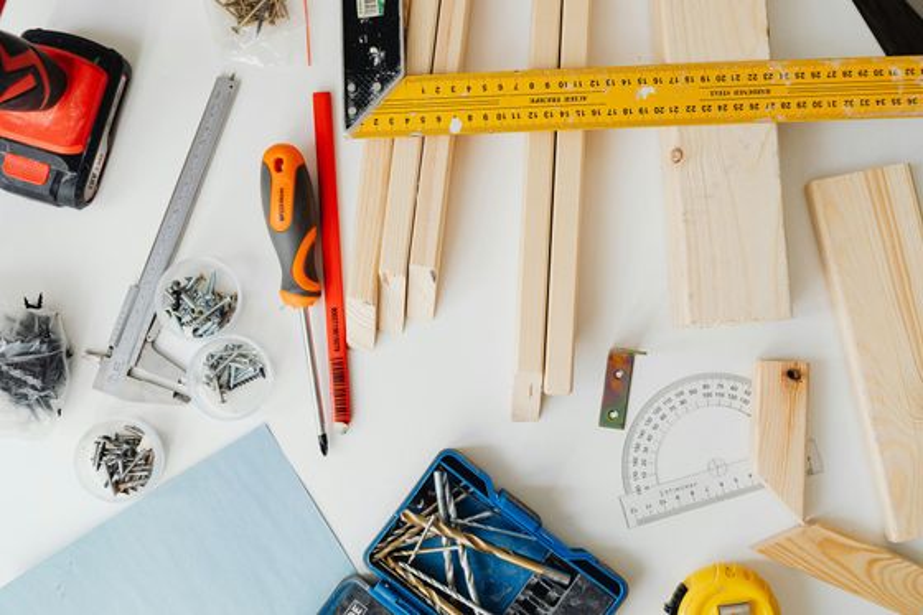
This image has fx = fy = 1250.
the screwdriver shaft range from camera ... 28.9 in
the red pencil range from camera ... 28.8 in
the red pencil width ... 0.4 in
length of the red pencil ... 7.7 in
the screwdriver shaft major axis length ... 3.4 in
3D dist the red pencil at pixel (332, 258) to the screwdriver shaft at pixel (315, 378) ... 2.8 in
